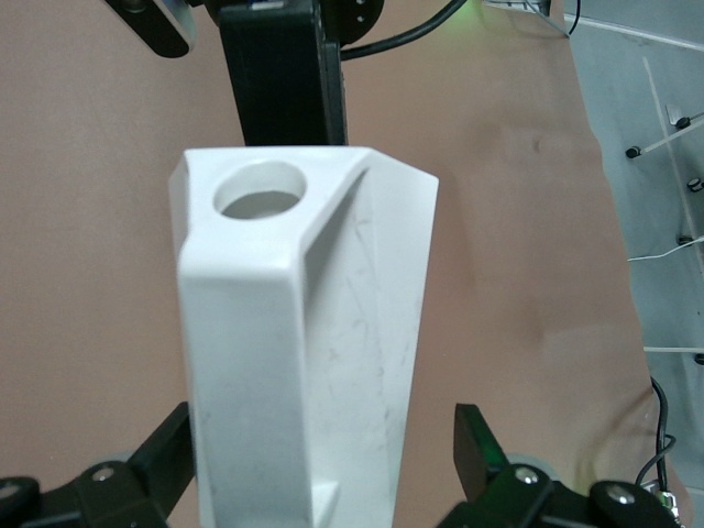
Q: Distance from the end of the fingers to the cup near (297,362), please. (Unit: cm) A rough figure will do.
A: 9 centimeters.
